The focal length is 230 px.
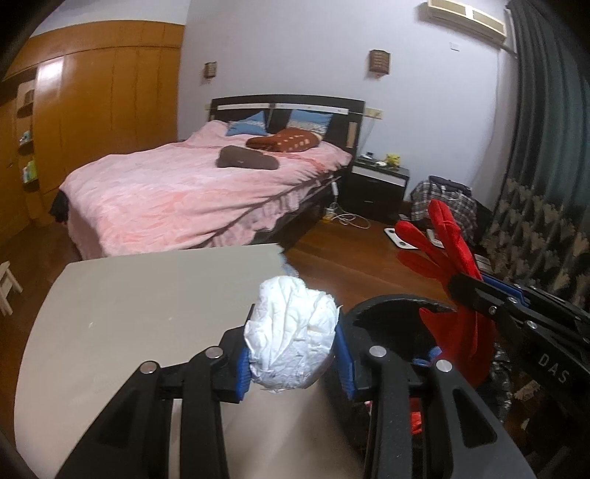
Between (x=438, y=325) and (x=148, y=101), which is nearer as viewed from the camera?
(x=438, y=325)

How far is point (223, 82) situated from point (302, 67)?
1.100m

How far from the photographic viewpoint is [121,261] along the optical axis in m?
0.402

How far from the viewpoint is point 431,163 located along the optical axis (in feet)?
5.528

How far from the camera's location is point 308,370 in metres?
0.084

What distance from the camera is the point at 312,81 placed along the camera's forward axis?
70.75 inches

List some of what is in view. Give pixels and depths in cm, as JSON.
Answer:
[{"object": "bin", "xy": [391, 313], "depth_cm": 38.0}, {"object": "grey table", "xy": [148, 295], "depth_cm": 34.1}, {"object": "crumpled white paper ball", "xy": [291, 335], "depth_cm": 8.2}]

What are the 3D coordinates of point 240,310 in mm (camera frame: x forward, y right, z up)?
(351, -88, -95)

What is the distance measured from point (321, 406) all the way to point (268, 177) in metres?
0.968

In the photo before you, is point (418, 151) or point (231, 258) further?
point (418, 151)

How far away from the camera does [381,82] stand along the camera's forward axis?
1532 mm

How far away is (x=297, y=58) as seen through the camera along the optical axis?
1713 mm

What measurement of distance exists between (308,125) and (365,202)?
884 millimetres

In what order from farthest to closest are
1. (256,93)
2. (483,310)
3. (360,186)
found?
(256,93), (360,186), (483,310)

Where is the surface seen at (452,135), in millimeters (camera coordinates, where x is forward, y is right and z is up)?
(1468, 1413, 1038)

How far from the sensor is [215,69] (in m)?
2.087

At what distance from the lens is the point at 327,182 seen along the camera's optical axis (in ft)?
5.232

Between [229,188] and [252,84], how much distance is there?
2.085 meters
